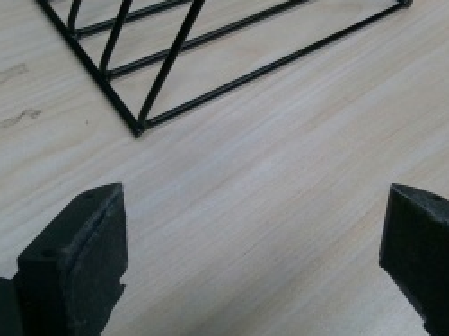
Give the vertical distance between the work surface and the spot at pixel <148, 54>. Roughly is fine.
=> Its height is 0 cm.
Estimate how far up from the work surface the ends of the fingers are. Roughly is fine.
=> I'd estimate 4 cm.
